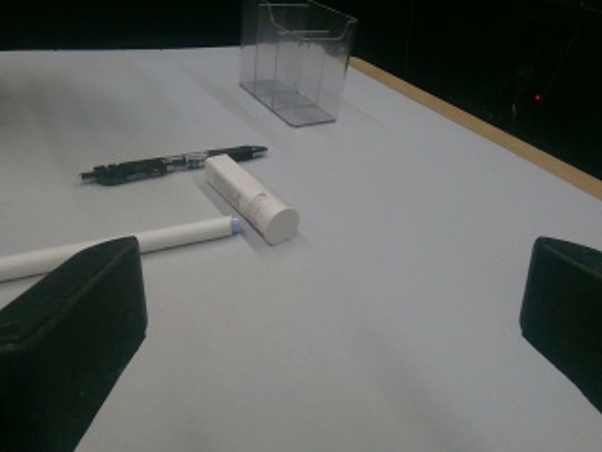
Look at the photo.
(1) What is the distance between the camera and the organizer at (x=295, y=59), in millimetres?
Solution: 387 millimetres
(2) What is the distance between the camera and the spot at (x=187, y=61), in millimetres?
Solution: 526 millimetres
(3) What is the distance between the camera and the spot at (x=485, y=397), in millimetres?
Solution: 202 millimetres
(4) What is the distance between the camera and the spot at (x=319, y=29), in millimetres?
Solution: 423 millimetres
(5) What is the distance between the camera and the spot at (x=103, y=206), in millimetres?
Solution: 273 millimetres
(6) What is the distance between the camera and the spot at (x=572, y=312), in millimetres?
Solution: 78 millimetres
